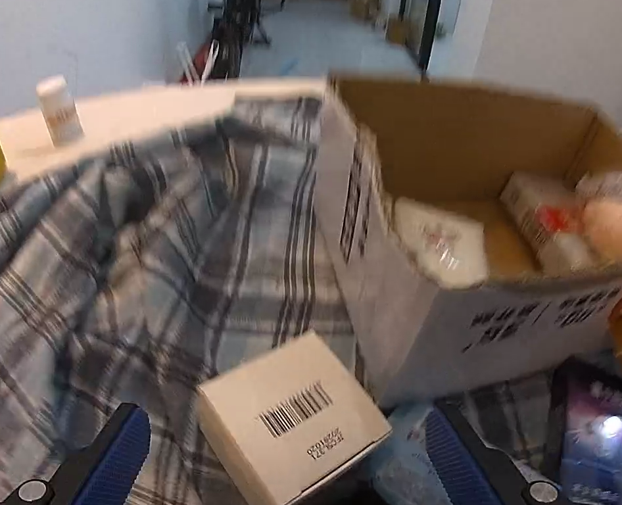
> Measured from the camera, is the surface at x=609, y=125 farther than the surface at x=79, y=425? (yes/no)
yes
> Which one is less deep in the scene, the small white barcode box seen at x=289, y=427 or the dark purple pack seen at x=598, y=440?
small white barcode box
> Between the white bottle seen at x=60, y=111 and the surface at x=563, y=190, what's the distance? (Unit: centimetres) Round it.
42
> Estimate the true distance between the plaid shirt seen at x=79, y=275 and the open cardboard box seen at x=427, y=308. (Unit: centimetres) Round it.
18
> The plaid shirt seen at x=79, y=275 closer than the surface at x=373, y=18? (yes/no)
yes
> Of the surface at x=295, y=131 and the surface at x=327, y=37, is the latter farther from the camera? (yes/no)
yes
